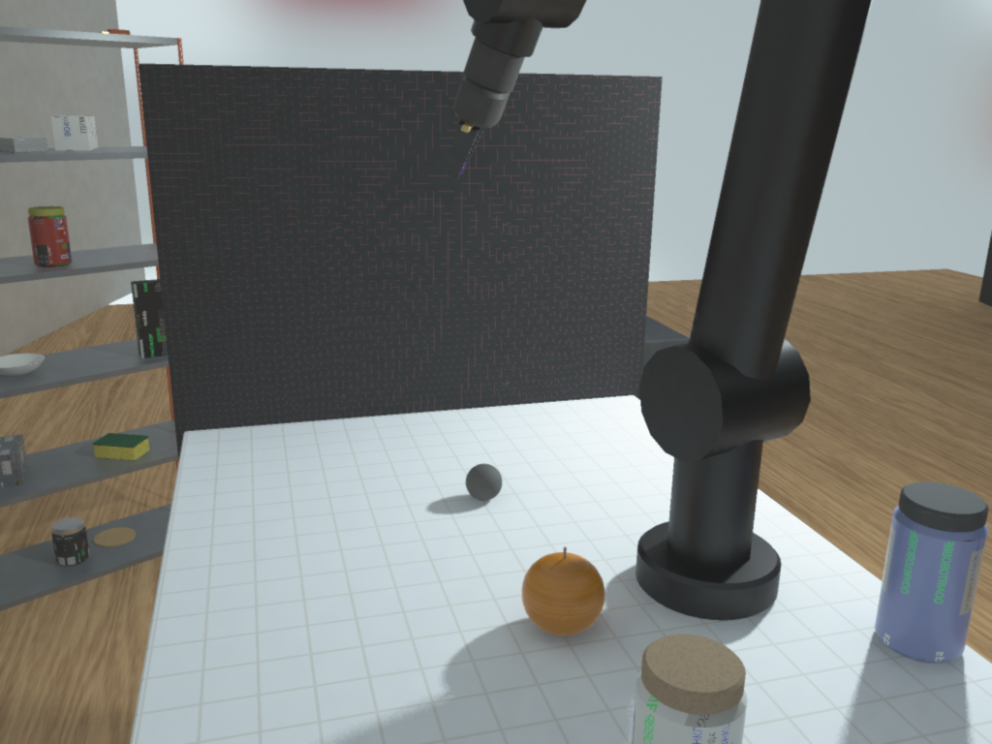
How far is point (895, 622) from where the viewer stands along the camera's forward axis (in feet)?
2.201

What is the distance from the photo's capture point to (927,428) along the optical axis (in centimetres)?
307.9

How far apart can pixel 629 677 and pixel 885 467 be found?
7.815 feet

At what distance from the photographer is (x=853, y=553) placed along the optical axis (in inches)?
86.69

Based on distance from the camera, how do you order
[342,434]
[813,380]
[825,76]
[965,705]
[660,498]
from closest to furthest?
[825,76], [965,705], [660,498], [342,434], [813,380]

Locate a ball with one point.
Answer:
[483,481]

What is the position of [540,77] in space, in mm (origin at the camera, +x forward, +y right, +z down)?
(1108, 57, -377)

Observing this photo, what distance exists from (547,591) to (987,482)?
245.3 cm

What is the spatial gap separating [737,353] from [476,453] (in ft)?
1.498

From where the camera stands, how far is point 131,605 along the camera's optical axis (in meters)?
1.927

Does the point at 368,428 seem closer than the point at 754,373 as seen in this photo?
No

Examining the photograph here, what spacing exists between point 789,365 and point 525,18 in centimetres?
46.7

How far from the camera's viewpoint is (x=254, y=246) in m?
1.072

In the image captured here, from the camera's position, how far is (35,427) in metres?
2.964

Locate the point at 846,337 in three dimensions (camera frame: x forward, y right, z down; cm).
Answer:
(429.9, 174.4, -17.1)

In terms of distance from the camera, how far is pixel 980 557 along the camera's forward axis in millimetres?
643

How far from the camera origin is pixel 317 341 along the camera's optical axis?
112.8 centimetres

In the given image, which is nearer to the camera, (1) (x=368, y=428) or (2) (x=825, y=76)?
(2) (x=825, y=76)
